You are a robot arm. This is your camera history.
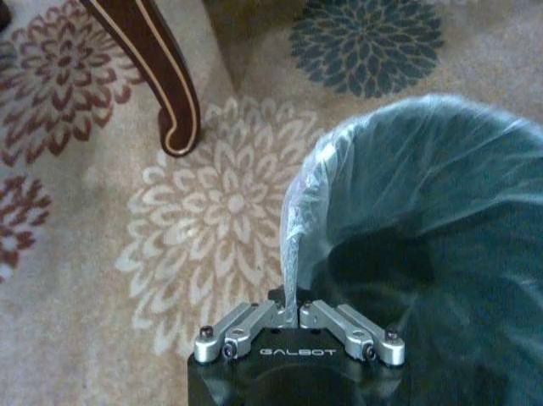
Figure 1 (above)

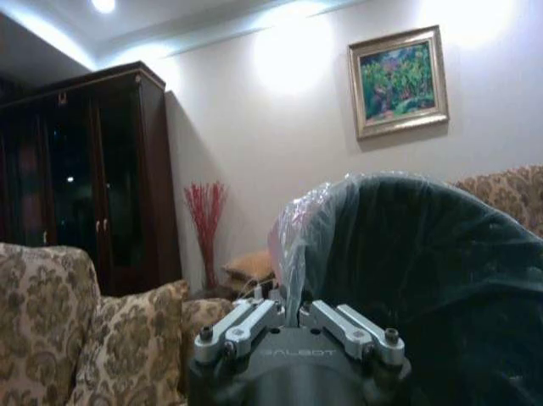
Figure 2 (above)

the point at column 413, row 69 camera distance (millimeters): 2387
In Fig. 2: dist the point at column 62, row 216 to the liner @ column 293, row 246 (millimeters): 2890
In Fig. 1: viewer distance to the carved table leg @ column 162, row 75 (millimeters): 461
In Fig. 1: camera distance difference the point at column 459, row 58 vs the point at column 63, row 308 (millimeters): 143
